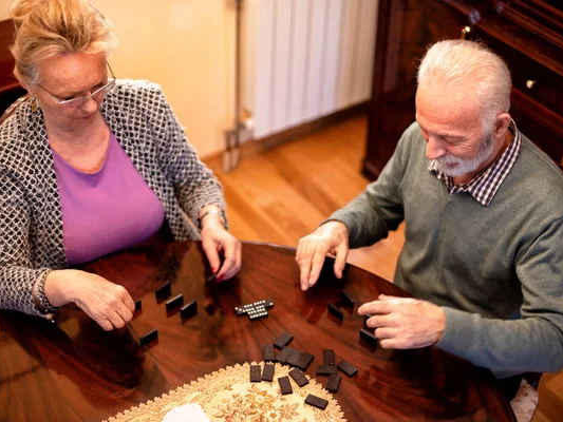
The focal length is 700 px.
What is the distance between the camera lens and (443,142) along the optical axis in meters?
1.60

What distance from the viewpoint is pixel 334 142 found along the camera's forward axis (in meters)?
3.83

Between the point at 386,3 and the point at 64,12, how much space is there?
1.73 m

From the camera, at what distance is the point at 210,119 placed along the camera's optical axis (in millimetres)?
3509

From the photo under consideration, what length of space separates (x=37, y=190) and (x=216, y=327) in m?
0.60

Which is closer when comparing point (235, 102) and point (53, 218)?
point (53, 218)

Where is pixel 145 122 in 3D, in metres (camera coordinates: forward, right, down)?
(1.93, -0.38, -0.24)

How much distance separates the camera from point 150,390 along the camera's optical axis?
4.79 ft

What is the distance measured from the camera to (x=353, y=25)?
349 centimetres

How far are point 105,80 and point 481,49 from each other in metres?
0.90

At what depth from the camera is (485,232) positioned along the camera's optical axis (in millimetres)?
1677

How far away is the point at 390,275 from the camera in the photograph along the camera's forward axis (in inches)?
118

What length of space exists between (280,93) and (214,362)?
2111mm

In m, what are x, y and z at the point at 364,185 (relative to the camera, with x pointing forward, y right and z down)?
(3.54, 0.42, -0.13)

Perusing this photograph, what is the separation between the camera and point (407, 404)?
1.43m

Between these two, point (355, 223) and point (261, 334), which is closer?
point (261, 334)

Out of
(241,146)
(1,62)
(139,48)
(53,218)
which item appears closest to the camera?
(53,218)

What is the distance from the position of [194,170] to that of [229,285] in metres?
0.47

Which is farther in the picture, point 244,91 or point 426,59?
point 244,91

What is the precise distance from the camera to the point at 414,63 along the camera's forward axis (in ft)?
9.63

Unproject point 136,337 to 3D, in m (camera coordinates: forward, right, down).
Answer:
(1.57, -0.33, 0.28)

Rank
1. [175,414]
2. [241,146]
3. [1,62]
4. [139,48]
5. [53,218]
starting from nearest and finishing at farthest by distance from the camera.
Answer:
1. [175,414]
2. [53,218]
3. [1,62]
4. [139,48]
5. [241,146]

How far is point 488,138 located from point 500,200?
16cm
